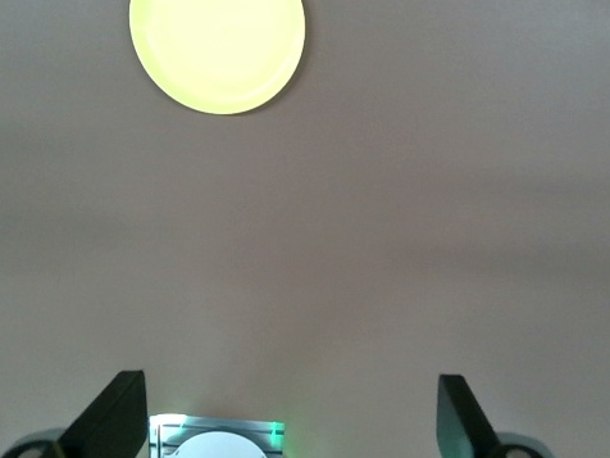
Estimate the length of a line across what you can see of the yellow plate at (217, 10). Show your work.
Physical span ≈ 18.6 cm
Opposite edges: (130, 21), (304, 21)
Span in pixels = 304 - 130 = 174 px
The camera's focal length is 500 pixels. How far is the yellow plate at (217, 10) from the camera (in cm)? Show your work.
Distance = focal length × physical span / span in pixels = 500 × 18.6 / 174 = 53.4 cm
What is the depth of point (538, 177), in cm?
60.4
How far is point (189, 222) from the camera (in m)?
0.615
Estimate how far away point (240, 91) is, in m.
0.559
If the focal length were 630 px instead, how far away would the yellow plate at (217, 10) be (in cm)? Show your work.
Distance = focal length × physical span / span in pixels = 630 × 18.6 / 174 = 67.3 cm
